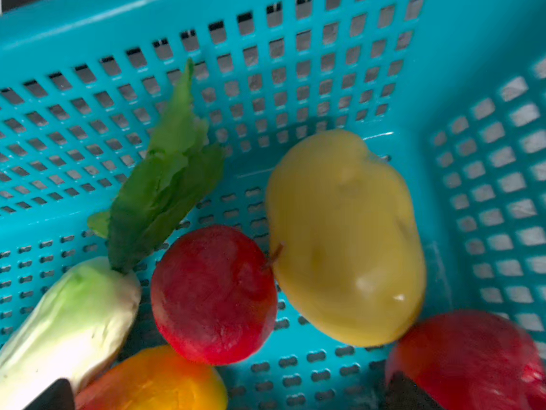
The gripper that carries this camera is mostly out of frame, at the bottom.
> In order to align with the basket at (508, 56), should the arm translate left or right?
It's right for the basket at (508, 56).
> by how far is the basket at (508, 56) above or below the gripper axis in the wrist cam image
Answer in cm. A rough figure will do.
I'd say 8 centimeters up.
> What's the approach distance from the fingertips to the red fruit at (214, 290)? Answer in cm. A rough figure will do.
4 centimeters.
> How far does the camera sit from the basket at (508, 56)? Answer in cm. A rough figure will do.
Roughly 12 centimeters from the viewpoint.
